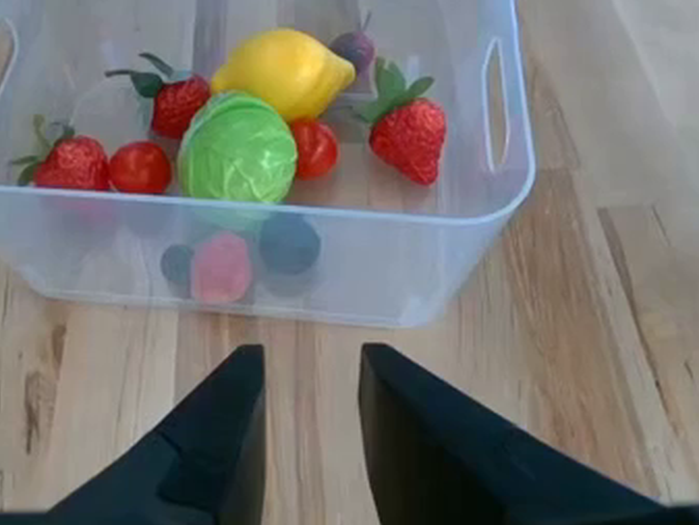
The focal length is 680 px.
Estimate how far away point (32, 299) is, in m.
0.274
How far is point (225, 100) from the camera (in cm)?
26.6
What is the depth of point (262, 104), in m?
0.267
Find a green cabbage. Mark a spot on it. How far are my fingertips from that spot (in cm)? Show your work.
Where the fingertips would meet: at (320, 373), depth ≈ 10.9 cm
Green cabbage: at (239, 148), depth ≈ 25.2 cm
Forward = object depth − fingertip depth = 25.2 − 10.9 = 14.3 cm
Right of the fingertips ≈ -1.6 cm
Down from the fingertips ≈ -5.9 cm
Distance = √(forward² + right² + down²) = √(14.3² + (-1.6)² + (-5.9)²) = 15.6 cm
